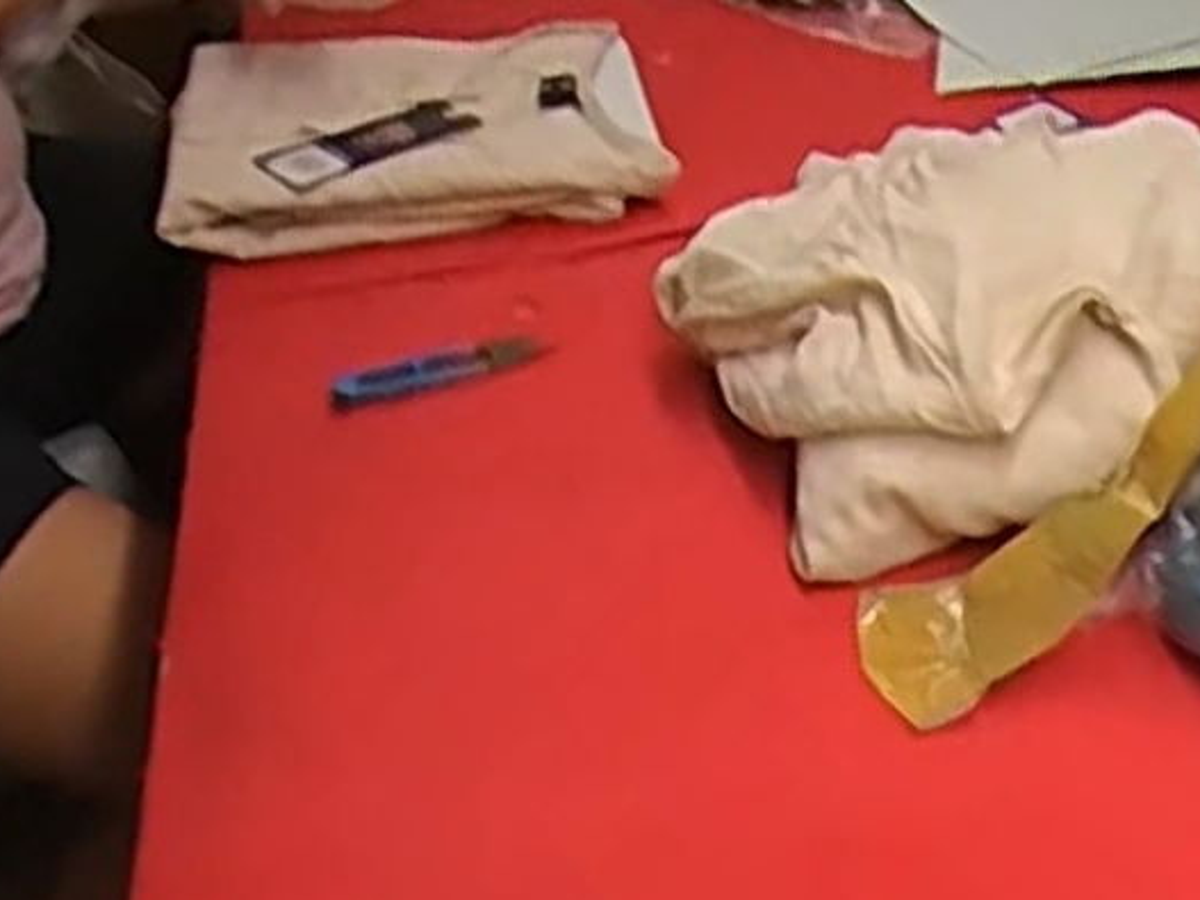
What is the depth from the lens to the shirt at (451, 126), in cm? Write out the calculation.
Edge pixels: (163, 185), (676, 156)
Real size across the line of sight ≈ 29.0 cm
Apparent size = √((676 − 163)² + (185 − 156)²) = 514 px
Focal length ≈ 1740 px
Depth = focal length × real size ÷ apparent size = 1740 × 29.0 ÷ 514 = 98.2 cm
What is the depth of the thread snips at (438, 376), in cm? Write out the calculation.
Edge pixels: (330, 395), (547, 345)
Real size across the line of sight ≈ 10.4 cm
Apparent size = √((547 − 330)² + (395 − 345)²) = 223 px
Depth = focal length × real size ÷ apparent size = 1740 × 10.4 ÷ 223 = 81.1 cm
